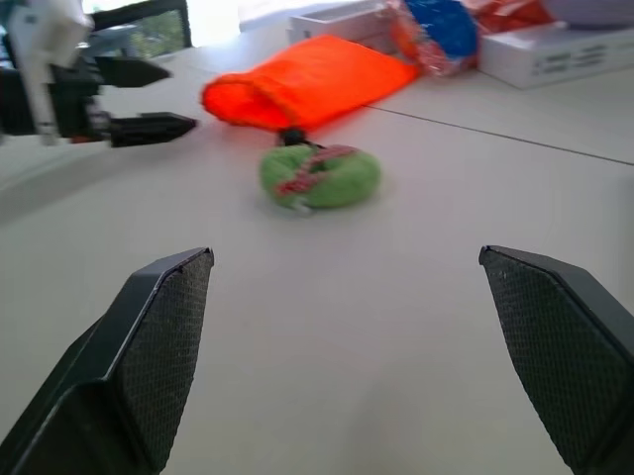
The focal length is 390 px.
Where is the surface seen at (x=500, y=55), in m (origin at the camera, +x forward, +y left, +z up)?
(0.367, -0.178, 0.172)

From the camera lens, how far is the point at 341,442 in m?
0.117

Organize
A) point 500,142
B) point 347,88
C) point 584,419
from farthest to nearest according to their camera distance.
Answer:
point 347,88
point 500,142
point 584,419

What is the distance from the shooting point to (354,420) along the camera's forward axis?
12.4 centimetres

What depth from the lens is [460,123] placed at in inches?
12.41

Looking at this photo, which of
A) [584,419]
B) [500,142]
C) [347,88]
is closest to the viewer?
[584,419]

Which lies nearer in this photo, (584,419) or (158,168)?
(584,419)

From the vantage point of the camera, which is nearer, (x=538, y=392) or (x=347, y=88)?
(x=538, y=392)

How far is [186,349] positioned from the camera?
81 mm

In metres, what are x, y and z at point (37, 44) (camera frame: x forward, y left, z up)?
(0.261, 0.186, 0.131)

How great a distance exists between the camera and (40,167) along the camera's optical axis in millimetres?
361

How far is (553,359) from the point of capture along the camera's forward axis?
0.071m

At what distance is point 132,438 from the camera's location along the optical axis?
60 mm

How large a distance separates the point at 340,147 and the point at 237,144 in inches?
5.02

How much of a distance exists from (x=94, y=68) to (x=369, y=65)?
0.833 ft

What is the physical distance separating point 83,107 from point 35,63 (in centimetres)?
4.0

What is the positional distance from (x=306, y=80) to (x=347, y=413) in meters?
0.302

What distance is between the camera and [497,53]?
1.222 ft

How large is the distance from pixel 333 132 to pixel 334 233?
0.489 ft

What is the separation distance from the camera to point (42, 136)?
0.294 meters

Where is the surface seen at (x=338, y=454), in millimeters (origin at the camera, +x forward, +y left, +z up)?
(114, -7, -64)

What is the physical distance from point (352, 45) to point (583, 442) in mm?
432
